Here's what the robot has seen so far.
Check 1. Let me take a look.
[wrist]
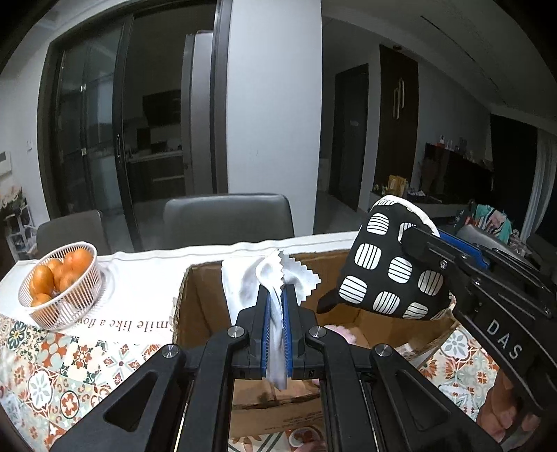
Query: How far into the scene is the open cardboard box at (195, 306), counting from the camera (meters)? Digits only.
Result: 0.204
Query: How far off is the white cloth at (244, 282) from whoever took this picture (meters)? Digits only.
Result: 0.120
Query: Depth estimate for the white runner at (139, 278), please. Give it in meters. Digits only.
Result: 0.405
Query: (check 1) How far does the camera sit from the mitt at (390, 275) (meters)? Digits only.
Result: 0.124
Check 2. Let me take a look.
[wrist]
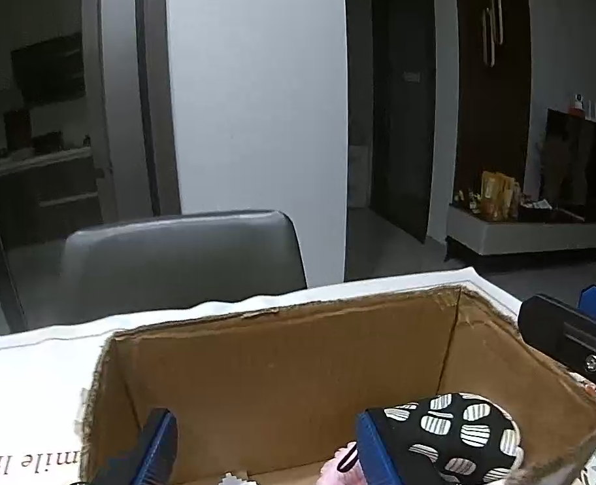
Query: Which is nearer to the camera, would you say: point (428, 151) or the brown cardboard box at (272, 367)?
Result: brown cardboard box at (272, 367)
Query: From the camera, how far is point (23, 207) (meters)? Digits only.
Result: 2.715
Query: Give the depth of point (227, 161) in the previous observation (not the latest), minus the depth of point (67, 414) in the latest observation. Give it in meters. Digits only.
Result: 0.875
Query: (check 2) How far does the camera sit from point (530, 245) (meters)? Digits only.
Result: 2.288
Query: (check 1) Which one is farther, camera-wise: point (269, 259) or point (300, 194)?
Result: point (300, 194)
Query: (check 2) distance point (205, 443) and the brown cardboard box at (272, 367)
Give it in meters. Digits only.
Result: 0.077
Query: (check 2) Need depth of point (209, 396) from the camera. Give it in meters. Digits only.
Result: 0.232
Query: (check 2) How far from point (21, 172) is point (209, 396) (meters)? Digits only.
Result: 3.301
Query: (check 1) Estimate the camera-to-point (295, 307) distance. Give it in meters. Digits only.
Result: 0.099
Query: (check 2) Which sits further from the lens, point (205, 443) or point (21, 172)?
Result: point (21, 172)
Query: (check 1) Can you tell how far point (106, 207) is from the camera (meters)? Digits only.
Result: 1.267
